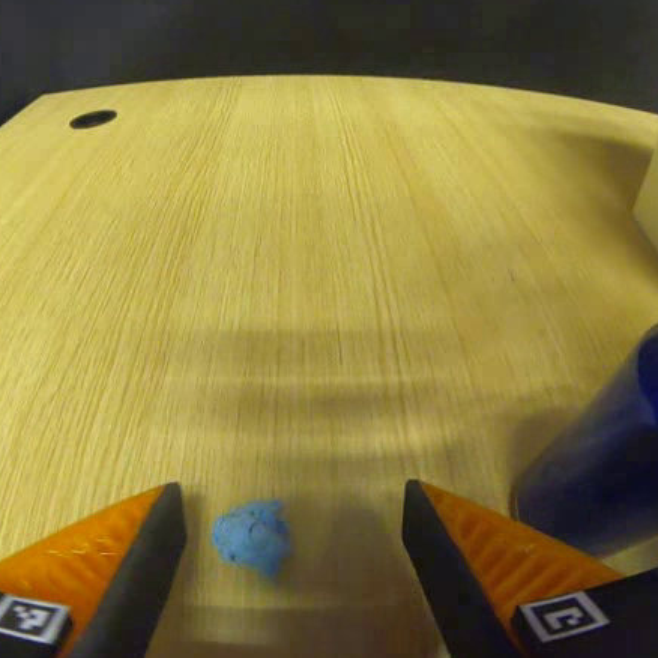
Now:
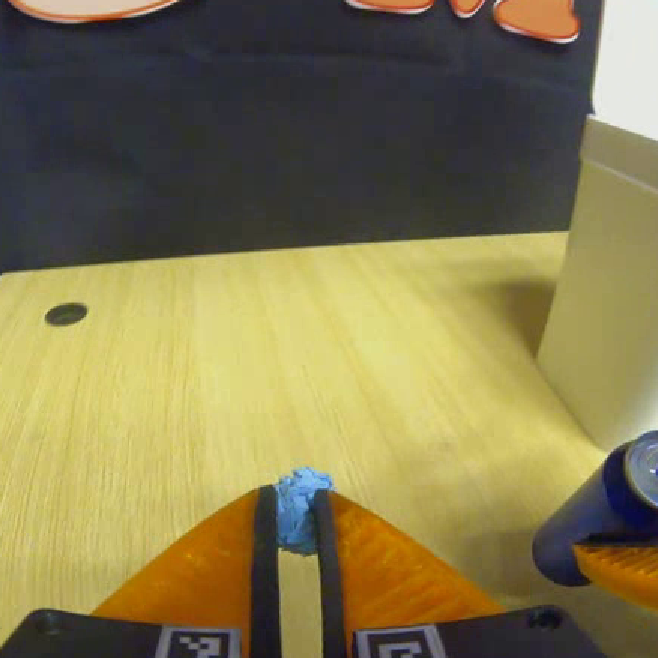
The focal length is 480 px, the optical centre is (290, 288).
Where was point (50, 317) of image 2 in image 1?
[75, 122]
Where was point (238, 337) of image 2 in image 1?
[275, 145]
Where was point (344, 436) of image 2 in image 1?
[380, 247]
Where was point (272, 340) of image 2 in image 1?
[314, 150]
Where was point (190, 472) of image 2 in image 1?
[169, 261]
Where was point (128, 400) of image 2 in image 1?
[128, 193]
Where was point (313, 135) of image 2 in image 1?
out of view
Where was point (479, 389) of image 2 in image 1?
[559, 234]
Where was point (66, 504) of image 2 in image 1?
[13, 290]
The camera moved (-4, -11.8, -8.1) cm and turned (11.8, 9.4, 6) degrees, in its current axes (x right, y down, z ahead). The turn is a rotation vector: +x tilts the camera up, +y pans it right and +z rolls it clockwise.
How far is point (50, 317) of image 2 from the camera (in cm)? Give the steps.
In image 1: (75, 122)
Lens distortion: too large to triangulate
Depth ≈ 54.4 cm
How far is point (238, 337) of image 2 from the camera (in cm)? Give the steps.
In image 1: (275, 145)
Lens distortion: too large to triangulate
Depth ≈ 53.1 cm
